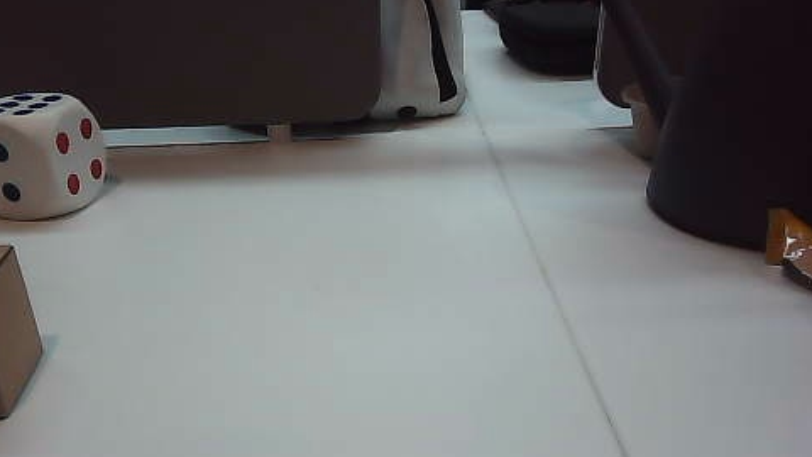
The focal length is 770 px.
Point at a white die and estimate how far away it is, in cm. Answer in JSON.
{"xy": [34, 156], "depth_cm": 57.3}
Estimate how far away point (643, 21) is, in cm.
65.6
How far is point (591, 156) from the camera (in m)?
0.671
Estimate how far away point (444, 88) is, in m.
0.769
